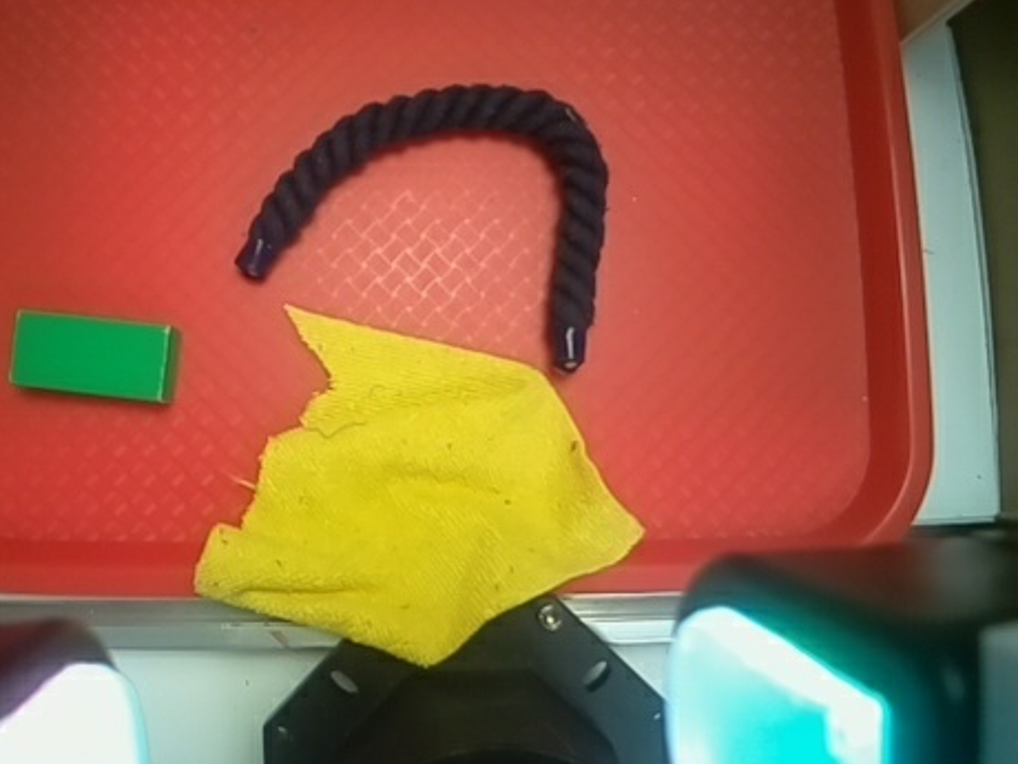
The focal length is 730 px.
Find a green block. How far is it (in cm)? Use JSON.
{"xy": [63, 353], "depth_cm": 26.8}
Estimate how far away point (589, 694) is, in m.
0.258
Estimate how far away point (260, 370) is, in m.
0.282
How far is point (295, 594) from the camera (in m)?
0.254
